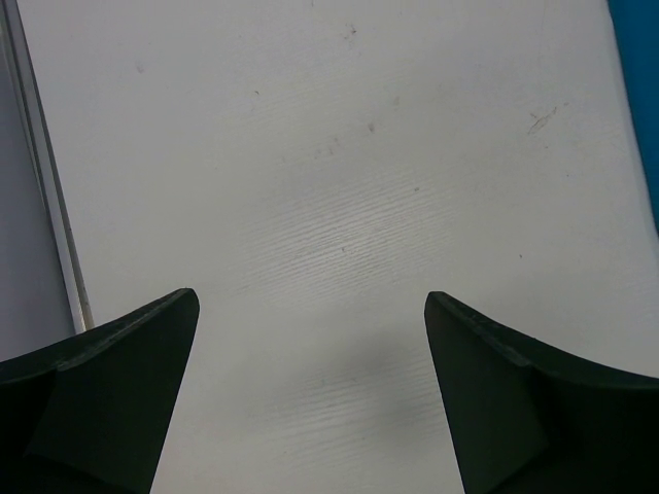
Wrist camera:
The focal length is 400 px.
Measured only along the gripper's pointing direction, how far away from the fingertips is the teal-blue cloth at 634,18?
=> 246 mm
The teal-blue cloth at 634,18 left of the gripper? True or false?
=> false
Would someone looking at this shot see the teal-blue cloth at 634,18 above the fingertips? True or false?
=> true
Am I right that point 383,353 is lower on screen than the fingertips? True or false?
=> true
